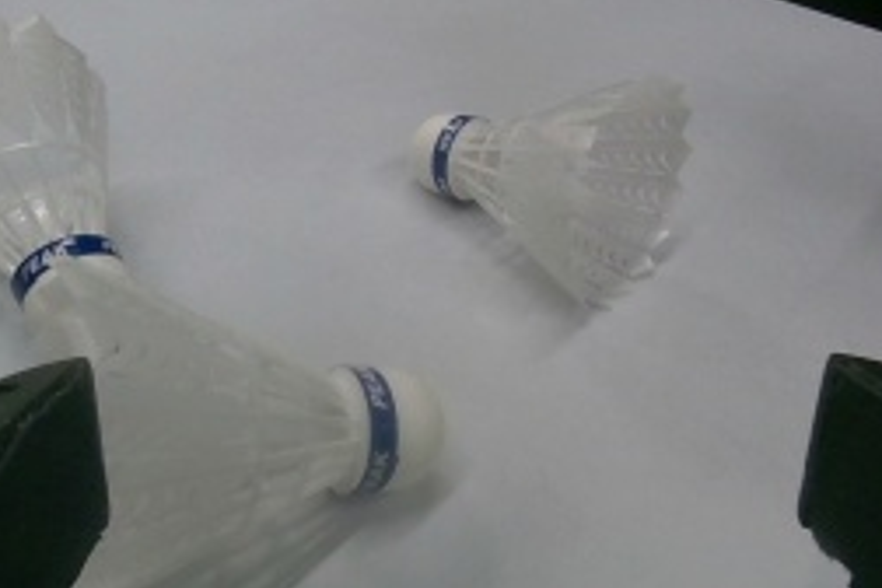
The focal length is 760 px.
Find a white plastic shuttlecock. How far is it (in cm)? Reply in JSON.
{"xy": [568, 173], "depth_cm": 19.1}
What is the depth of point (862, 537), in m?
0.08
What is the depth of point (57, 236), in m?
0.17
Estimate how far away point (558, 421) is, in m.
0.18
